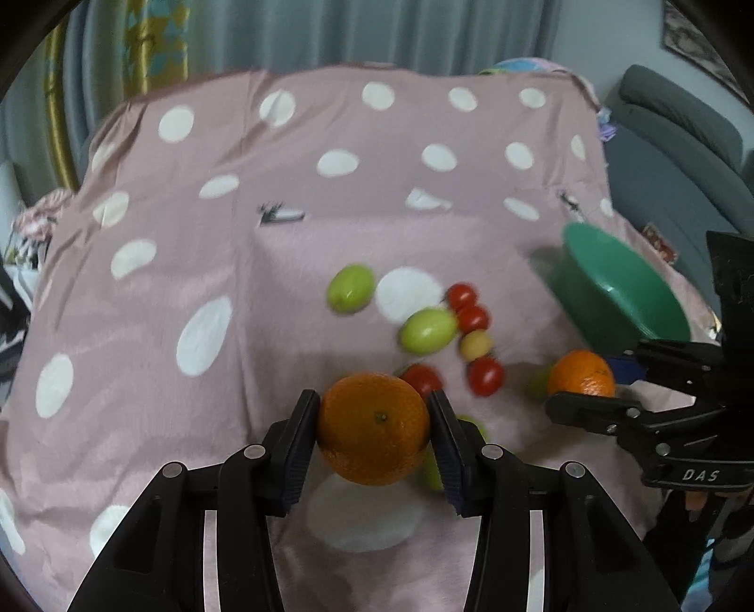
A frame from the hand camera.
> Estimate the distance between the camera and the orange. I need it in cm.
9.2
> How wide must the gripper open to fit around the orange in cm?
4.1
